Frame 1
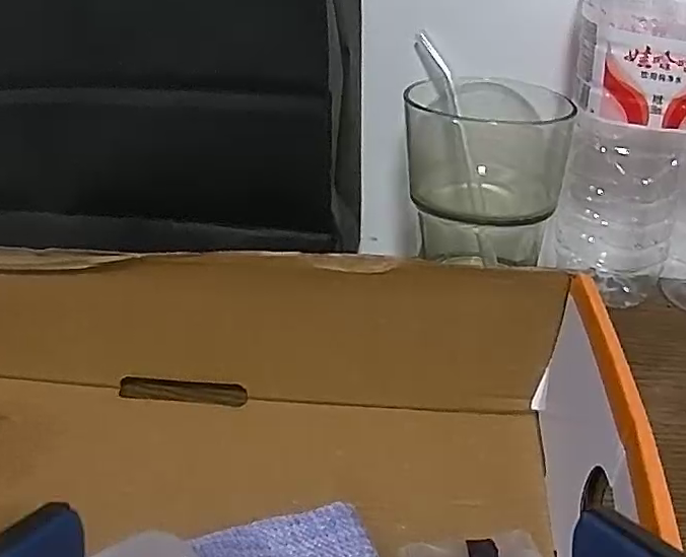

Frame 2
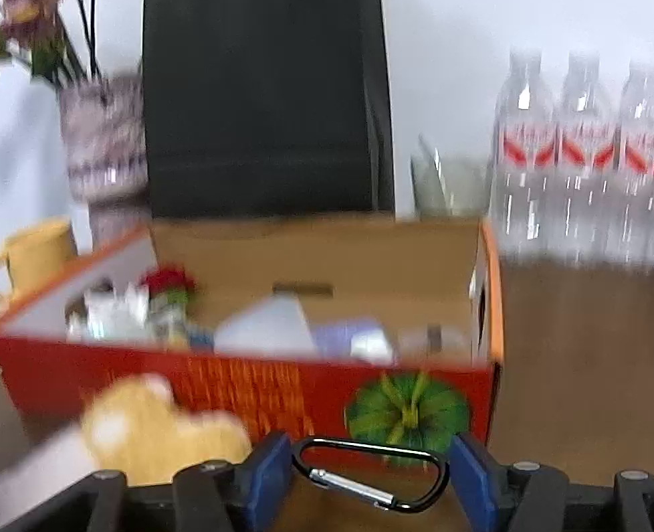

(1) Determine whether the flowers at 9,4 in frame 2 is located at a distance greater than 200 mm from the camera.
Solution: yes
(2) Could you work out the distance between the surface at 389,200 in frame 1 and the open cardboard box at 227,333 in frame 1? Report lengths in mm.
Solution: 165 mm
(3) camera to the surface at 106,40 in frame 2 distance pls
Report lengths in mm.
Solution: 611 mm
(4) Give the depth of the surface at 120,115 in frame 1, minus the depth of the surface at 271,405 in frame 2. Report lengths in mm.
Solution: 86 mm
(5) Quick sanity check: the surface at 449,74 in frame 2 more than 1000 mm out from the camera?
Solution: no
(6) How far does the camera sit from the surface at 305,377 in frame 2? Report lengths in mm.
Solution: 219 mm
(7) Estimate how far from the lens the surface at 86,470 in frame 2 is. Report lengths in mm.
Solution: 187 mm
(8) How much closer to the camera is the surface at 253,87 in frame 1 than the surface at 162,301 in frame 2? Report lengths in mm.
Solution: 104 mm
